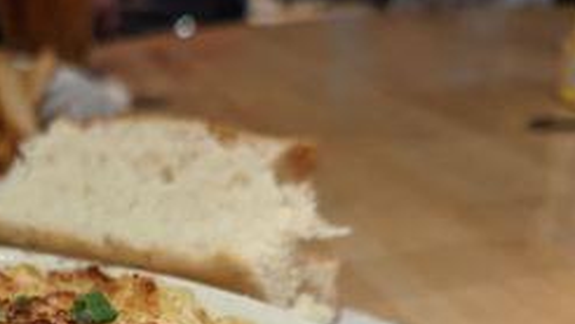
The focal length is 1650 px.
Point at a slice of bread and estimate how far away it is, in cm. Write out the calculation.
Position in the image: (172, 207)
Opposite edges: (8, 174), (346, 231)
Size in the image = sqrt((346 - 8)^2 + (231 - 174)^2) = 343 px
Physical size: about 10.0 cm
Distance from the camera = focal length * physical size / size in the image = 1650 * 10.0 / 343 = 48.1 cm
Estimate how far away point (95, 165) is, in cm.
51.0
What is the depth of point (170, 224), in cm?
46.7
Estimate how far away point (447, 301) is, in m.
0.480
